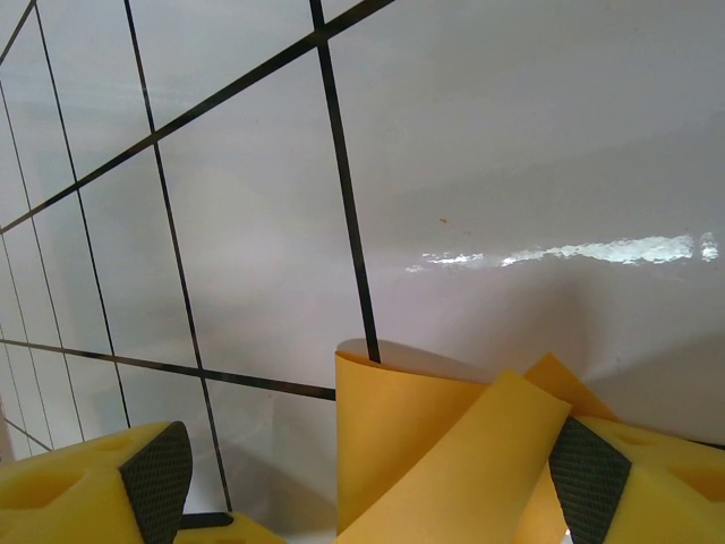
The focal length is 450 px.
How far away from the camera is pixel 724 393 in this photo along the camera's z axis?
0.074m

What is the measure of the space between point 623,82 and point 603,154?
0.039 feet

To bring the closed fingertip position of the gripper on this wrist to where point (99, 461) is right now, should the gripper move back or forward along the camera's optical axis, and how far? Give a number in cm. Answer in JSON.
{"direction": "back", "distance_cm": 2.1}

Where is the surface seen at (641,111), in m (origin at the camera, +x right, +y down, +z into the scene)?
(0.047, -0.028, 0.074)

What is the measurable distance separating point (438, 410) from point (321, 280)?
0.163 feet

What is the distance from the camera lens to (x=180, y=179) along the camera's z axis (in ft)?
0.571

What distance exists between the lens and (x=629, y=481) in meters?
0.067

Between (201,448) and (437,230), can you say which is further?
(201,448)

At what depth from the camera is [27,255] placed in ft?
1.116

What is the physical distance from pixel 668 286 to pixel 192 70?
15.7 centimetres

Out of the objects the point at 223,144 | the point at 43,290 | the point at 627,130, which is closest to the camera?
the point at 627,130

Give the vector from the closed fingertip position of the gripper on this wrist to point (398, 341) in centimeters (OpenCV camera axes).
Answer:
(0.7, -1.7, 2.5)

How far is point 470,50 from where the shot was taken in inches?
3.59

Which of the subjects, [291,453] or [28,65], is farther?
[28,65]

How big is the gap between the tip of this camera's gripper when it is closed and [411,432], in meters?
0.025

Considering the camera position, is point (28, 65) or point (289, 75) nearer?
point (289, 75)

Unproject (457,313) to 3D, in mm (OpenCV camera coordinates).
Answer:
(22, 9, 105)

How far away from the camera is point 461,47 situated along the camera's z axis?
9.2cm

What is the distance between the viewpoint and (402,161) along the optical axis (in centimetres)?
10.7

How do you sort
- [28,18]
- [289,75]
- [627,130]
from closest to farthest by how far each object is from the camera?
[627,130] < [289,75] < [28,18]

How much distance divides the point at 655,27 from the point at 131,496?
0.375ft

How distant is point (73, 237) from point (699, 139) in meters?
0.301

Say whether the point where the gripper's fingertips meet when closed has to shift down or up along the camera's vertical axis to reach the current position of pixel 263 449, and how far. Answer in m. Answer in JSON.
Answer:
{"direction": "down", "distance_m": 0.031}

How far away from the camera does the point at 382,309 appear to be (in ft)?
0.391

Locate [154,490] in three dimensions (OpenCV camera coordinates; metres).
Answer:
(-0.037, 0.038, 0.080)

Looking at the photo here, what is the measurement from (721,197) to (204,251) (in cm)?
15.5

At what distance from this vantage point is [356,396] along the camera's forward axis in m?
0.126
